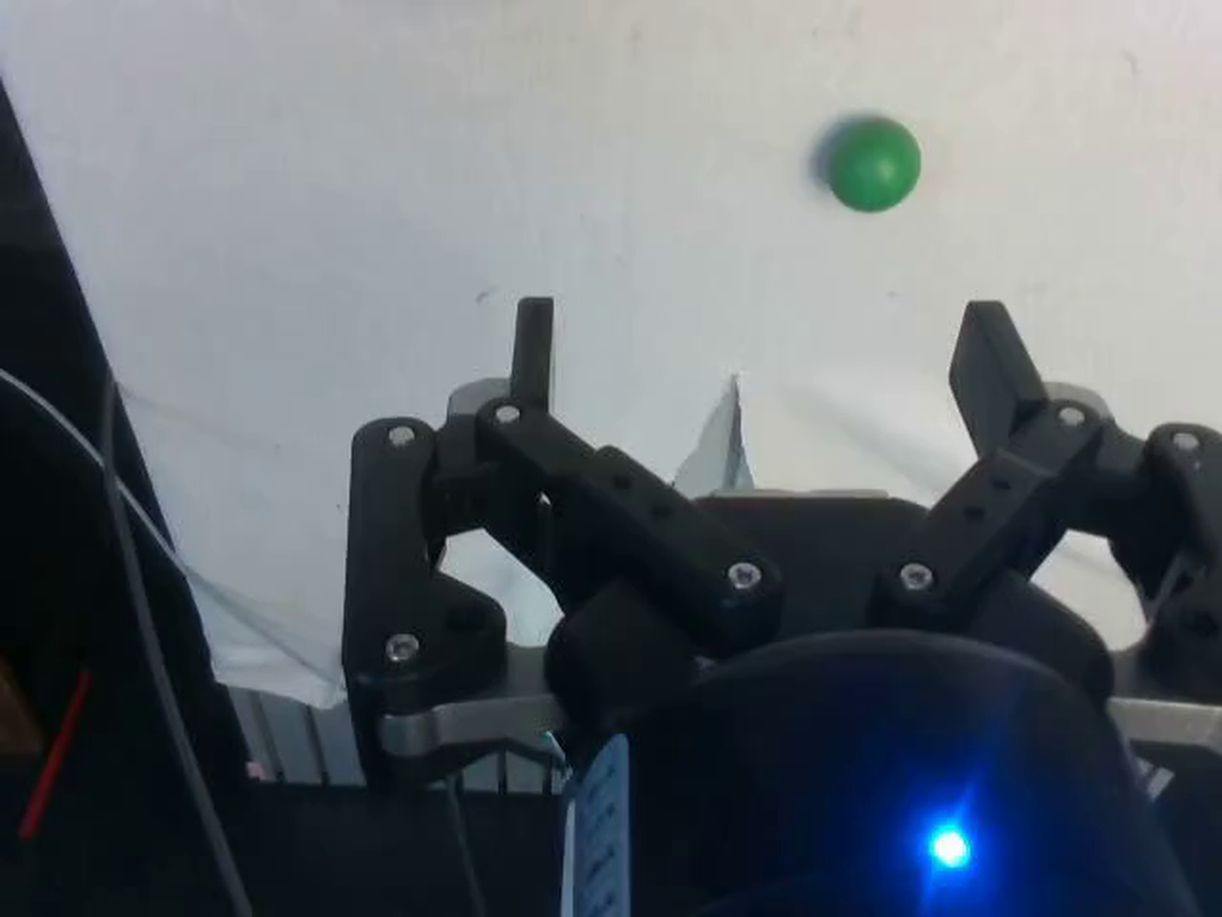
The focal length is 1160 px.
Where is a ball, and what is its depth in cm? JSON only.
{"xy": [875, 165], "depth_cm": 54.3}
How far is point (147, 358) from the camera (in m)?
0.694
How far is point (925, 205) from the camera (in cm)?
60.0
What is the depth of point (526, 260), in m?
0.633
